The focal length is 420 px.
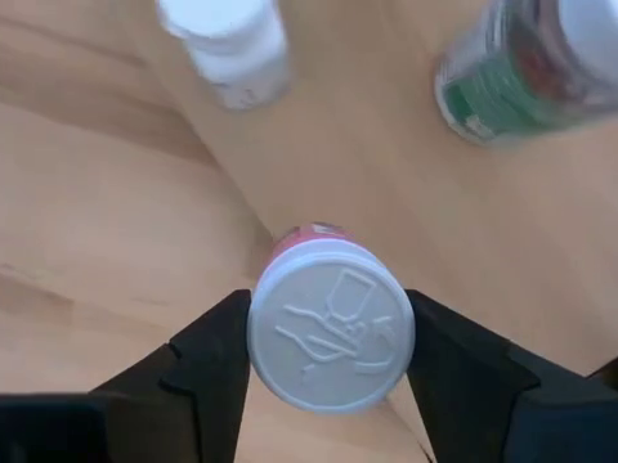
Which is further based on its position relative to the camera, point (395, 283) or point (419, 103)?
point (419, 103)

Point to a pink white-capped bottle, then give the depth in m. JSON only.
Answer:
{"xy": [328, 327], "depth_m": 0.092}

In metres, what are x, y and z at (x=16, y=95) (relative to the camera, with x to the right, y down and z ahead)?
(-0.189, -0.088, 0.260)

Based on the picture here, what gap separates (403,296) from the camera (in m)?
0.094

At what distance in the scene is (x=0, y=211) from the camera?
26.5 cm

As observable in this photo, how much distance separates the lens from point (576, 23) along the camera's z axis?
12.1cm

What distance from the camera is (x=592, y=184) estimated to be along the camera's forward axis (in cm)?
23.2

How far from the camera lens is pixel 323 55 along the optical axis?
0.222 meters

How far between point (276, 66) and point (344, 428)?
0.232m

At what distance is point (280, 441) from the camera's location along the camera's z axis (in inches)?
11.09

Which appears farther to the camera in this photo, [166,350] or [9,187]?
[9,187]

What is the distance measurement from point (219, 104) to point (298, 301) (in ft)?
0.528

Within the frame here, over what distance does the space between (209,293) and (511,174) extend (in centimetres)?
19.4

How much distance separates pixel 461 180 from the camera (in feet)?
0.753

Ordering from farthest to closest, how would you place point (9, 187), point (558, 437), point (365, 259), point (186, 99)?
point (9, 187) → point (186, 99) → point (365, 259) → point (558, 437)

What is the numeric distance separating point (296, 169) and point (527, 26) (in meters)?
0.121

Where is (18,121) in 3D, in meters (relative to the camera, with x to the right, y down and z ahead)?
(-0.188, -0.071, 0.262)

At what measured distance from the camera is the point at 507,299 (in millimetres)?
235
